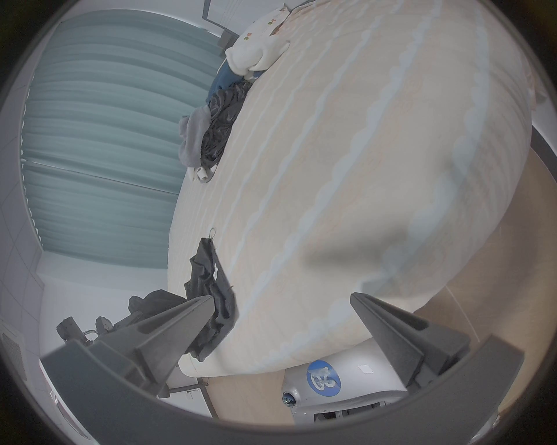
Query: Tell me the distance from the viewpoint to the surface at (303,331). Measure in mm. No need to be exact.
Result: 124 mm.
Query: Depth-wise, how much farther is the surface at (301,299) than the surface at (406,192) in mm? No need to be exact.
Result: 50 mm.
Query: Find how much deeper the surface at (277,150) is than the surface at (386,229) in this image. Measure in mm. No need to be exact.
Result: 106 mm.
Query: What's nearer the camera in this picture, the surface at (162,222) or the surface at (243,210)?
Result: The surface at (243,210).
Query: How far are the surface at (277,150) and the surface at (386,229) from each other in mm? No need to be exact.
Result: 166 mm.
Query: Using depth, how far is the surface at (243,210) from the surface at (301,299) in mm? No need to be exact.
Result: 159 mm.
